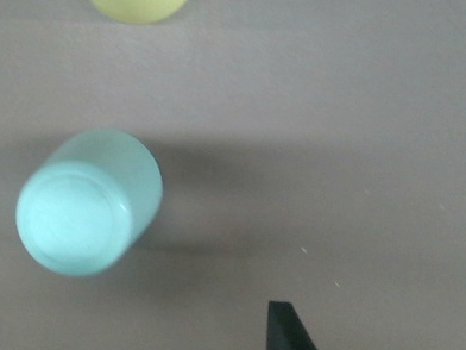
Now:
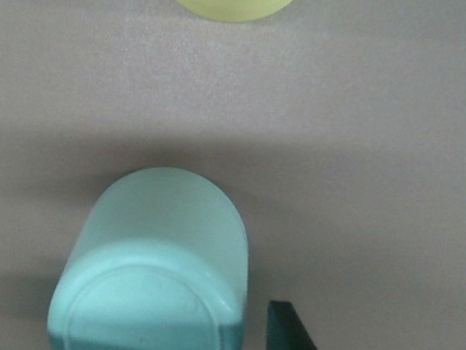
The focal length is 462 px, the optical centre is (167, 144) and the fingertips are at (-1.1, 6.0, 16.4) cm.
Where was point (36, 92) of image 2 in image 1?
[7, 81]
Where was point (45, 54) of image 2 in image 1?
[11, 53]
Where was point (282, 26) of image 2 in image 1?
[174, 24]
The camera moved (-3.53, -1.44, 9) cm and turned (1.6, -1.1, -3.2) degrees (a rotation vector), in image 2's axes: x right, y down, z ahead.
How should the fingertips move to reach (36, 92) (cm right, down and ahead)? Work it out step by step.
In image 1: (7, 81)
Lens distortion: small
Corrected for the turn = (7, 81) rotated by (-1.6, 1.1, 3.2) degrees = (21, 86)
Parallax in x = 21 - 36 = -15 px
Pixels from centre = 21 - 167 = -146 px
Depth = (focal length * move right - pixels from centre * move ahead) / parallax = (462 * (-3.53) - (-146) * 9) / (-15) = (-1630.86 - (-1314)) / (-15) = -316.86 / (-15) = 21.1 cm
Right of the camera = (x - centre x) * depth / focal length = (36 - 167) * 21.1 / 462 = -6.0 cm
Down from the camera = (y - centre y) * depth / focal length = (92 - 144) * 21.1 / 462 = -2.4 cm
Offset = (right, down, depth) - fingertips = (-6.0, -2.4, 21.1) - (-1.1, 6.0, 16.4) = (-4.9, -8.4, 4.7) cm
Between the fingers? no
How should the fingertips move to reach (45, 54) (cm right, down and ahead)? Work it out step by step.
In image 1: (11, 53)
Lens distortion: small
Corrected for the turn = (11, 53) rotated by (-1.6, 1.1, 3.2) degrees = (27, 59)
Parallax in x = 27 - 45 = -18 px
Pixels from centre = 27 - 167 = -140 px
Depth = (focal length * move right - pixels from centre * move ahead) / parallax = (462 * (-3.53) - (-140) * 9) / (-18) = (-1630.86 - (-1260)) / (-18) = -370.86 / (-18) = 20.6 cm
Right of the camera = (x - centre x) * depth / focal length = (45 - 167) * 20.6 / 462 = -5.4 cm
Down from the camera = (y - centre y) * depth / focal length = (54 - 144) * 20.6 / 462 = -4.0 cm
Offset = (right, down, depth) - fingertips = (-5.4, -4.0, 20.6) - (-1.1, 6.0, 16.4) = (-4.3, -10.0, 4.2) cm
Between the fingers? no
